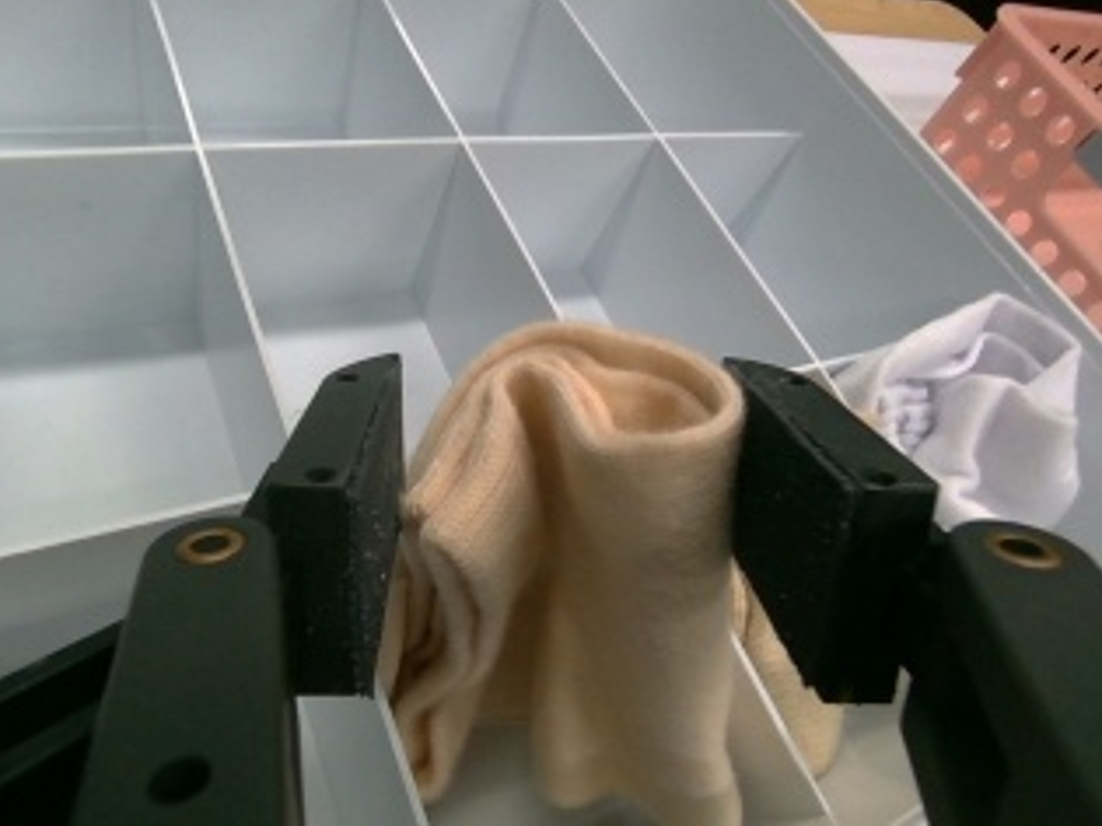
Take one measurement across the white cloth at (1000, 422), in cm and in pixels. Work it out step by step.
Physical size ≈ 5.4 cm
Edge pixels: (927, 327), (1068, 510)
Apparent size = √((1068 - 927)² + (510 - 327)²) = 231 px
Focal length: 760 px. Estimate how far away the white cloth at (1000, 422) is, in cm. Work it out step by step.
Depth = focal length × physical size / apparent size = 760 × 5.4 / 231 = 17.8 cm
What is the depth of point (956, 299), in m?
0.20
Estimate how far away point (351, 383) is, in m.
0.10
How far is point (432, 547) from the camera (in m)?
0.10
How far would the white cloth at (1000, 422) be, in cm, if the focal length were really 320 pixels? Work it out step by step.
Depth = focal length × physical size / apparent size = 320 × 5.4 / 231 = 7.5 cm
